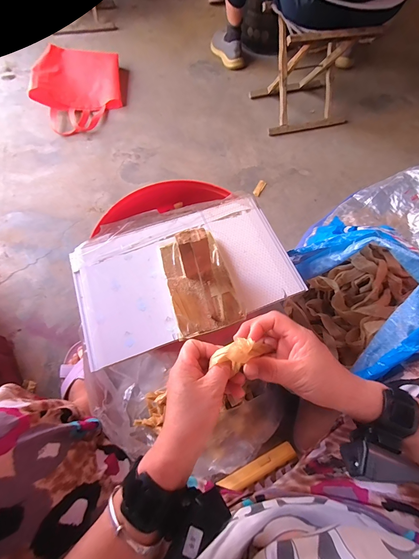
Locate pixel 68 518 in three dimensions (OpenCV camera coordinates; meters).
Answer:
(-0.133, 0.226, 0.263)

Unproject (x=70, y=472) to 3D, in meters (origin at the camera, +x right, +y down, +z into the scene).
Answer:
(-0.142, 0.198, 0.285)

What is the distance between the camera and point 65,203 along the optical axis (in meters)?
0.922

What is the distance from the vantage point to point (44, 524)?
0.834 ft

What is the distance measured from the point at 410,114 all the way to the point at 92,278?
4.471 ft

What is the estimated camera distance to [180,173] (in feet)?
3.284

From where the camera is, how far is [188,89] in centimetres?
117.8

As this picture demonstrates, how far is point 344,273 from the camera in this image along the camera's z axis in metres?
0.660

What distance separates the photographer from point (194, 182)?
49.7cm

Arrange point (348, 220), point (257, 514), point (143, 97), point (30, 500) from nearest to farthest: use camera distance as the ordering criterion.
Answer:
point (30, 500) < point (257, 514) < point (348, 220) < point (143, 97)

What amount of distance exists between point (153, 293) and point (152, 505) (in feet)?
0.782

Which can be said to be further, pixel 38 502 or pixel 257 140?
pixel 257 140

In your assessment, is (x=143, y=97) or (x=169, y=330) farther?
(x=143, y=97)

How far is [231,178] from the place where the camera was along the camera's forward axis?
97.4 centimetres

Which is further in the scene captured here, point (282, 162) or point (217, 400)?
point (282, 162)

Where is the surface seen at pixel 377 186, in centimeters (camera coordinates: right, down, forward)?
(52.2, -28.8, 86.6)

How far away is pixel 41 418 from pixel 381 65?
173.5 cm

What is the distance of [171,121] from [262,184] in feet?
1.584

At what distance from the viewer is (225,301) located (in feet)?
1.222

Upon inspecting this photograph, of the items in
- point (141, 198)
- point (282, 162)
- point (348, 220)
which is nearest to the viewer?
point (141, 198)

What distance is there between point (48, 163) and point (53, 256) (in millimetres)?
403

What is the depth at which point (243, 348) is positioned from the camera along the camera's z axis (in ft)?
0.833

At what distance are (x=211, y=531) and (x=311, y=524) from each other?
0.117 metres
